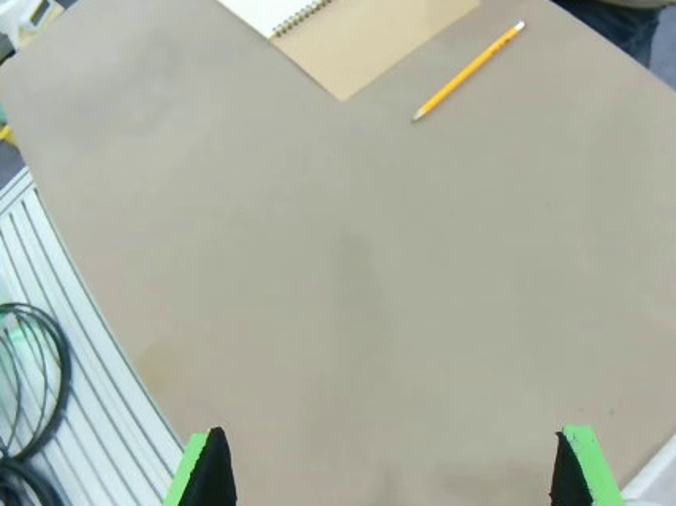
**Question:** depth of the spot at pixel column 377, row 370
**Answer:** 47.3 centimeters.

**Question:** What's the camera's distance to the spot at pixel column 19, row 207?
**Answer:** 83.3 centimeters.

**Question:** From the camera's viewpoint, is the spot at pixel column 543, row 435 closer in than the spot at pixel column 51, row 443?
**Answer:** Yes.

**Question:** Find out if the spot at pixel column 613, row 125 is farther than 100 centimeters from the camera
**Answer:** No.

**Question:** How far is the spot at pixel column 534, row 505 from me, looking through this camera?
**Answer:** 40.2 centimeters.

